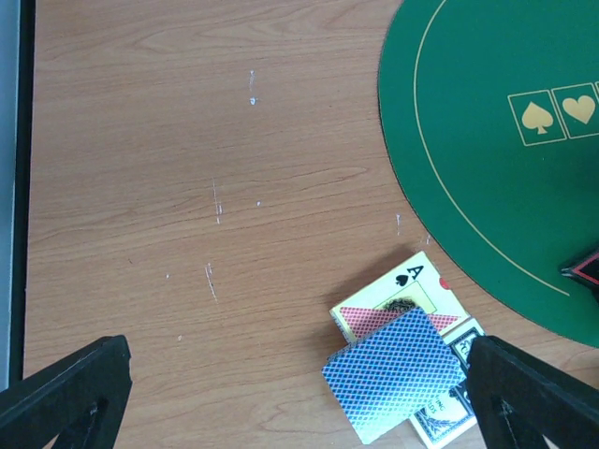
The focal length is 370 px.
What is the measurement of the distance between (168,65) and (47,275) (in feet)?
0.77

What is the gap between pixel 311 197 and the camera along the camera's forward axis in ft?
1.12

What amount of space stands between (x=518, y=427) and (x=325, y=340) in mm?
240

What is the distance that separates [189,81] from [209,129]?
2.30 inches

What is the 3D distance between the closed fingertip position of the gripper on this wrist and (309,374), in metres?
0.23

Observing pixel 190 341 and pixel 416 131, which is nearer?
pixel 190 341

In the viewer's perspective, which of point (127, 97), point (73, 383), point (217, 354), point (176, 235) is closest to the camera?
point (73, 383)

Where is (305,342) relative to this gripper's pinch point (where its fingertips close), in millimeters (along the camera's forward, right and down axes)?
(216, 7, 65)

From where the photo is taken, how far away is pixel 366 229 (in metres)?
0.33

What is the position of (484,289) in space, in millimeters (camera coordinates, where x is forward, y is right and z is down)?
(320, 166, 56)

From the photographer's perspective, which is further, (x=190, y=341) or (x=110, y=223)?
(x=110, y=223)

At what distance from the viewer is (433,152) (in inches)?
13.67

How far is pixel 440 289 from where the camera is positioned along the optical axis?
29.9 cm

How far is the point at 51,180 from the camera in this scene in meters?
0.34

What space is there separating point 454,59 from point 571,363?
11.90 inches

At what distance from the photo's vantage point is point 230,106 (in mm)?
363

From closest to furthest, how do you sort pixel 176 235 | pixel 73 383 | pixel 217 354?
pixel 73 383 → pixel 217 354 → pixel 176 235

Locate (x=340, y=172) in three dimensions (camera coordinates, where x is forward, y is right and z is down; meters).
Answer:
(0.346, 0.042, -0.051)

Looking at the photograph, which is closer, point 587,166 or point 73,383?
point 73,383

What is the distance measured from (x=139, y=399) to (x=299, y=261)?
6.95 inches

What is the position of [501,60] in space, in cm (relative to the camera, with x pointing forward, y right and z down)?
(37.0, 21.0, -17.0)

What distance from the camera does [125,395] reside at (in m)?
0.09

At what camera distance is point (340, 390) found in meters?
0.27

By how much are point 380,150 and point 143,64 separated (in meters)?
0.26

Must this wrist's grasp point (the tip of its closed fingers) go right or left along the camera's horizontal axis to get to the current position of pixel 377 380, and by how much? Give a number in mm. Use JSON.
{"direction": "right", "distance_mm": 60}

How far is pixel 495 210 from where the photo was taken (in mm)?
334

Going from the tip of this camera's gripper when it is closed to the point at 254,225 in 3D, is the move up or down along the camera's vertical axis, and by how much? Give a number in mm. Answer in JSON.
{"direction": "up", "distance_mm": 35}
